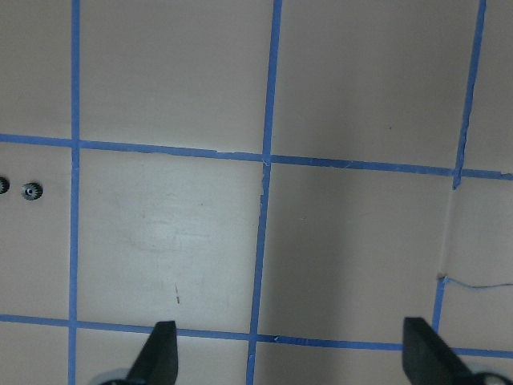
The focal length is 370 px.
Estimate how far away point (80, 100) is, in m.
0.457
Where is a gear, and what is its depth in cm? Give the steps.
Position in the image: (30, 190)
Edges: (22, 191), (42, 191)
Span in the image = 42 − 22 = 20 px
True span ≈ 2.4 cm
Distance from the camera = focal length × true span / span in the image = 370 × 2.4 / 20 = 44.4 cm
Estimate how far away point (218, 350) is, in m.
0.500
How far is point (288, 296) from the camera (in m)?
0.490
